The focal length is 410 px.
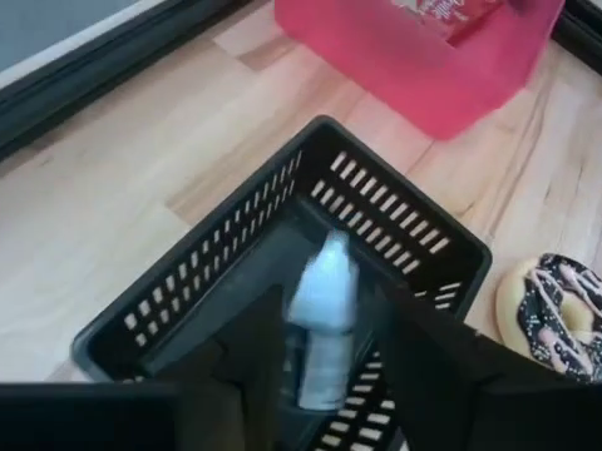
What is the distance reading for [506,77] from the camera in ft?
0.96

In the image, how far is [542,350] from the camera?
222 mm

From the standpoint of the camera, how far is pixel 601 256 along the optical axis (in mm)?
309

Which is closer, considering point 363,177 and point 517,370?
point 517,370

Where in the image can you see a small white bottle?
[325,307]

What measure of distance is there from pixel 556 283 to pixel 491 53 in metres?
0.23

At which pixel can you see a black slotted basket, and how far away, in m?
(396,214), 0.225 m

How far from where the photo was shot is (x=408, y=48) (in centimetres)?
26.2

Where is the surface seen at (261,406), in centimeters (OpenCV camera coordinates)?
(-0.7, 3.1, 6.9)

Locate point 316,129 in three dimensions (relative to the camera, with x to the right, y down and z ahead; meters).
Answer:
(0.008, -0.047, 0.202)

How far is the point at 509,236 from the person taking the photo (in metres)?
0.29

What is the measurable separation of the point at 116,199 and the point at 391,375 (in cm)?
17.4

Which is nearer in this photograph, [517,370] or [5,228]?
[517,370]

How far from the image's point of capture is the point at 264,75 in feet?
0.92

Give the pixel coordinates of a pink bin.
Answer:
(433, 69)

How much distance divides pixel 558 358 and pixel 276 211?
175 mm

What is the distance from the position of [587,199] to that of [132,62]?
356mm

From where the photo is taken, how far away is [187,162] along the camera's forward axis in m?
0.23

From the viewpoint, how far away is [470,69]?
25.1cm

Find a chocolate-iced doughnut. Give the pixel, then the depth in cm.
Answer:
(566,318), 24.1 cm

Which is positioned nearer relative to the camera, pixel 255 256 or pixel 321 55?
pixel 255 256
